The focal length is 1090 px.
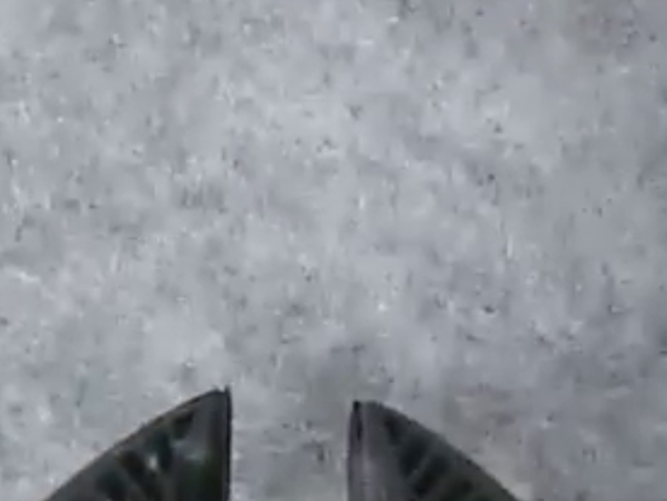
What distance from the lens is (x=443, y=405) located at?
0.16 m

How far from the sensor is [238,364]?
0.16 m

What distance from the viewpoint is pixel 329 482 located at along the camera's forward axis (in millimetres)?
153

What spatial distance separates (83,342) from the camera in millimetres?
155

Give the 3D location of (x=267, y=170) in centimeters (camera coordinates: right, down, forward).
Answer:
(-1.0, -1.2, 16.5)

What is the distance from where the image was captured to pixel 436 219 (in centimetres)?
16.5

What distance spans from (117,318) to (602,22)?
0.09 m

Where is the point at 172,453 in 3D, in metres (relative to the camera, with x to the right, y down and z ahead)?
(-0.018, 0.022, 0.120)

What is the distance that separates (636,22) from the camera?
17.8 cm

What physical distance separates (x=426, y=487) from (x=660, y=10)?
0.328 ft

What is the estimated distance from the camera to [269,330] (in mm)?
158

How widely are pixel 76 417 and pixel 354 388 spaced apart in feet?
0.13

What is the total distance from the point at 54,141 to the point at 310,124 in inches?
1.50

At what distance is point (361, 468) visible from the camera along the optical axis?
0.407 feet

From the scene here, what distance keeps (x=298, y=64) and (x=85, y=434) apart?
0.06 m

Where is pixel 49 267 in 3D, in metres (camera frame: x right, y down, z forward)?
(-0.041, 0.002, 0.157)

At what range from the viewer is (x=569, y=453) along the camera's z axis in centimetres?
15.7

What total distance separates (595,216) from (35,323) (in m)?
0.09
